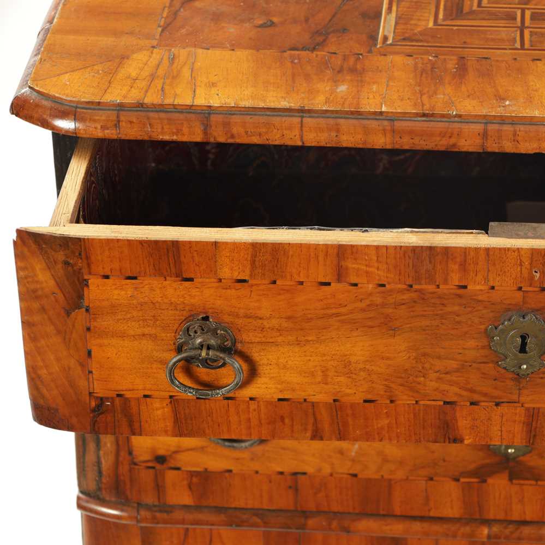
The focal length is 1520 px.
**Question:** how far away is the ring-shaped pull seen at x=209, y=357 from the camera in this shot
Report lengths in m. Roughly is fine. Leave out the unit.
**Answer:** 1.4

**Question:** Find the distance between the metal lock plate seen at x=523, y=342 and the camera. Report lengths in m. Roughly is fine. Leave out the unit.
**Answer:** 1.4

